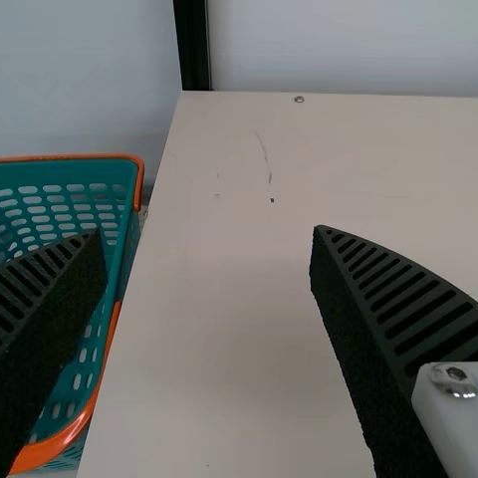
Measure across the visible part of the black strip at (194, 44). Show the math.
Physical size ~ 4.0 cm
Endpoints: (179, 45), (208, 44)
Apparent size = sqrt((208 - 179)**2 + (45 - 44)**2) = 29 px
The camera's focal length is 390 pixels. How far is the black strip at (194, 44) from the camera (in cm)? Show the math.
Distance from the camera = focal length * physical size / apparent size = 390 * 4.0 / 29 = 53.8 cm
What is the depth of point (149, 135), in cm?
67.4
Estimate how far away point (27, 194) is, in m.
0.567
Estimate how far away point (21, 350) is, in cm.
8.5
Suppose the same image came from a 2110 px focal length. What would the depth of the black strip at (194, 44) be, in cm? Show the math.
Distance from the camera = focal length * physical size / apparent size = 2110 * 4.0 / 29 = 291.0 cm
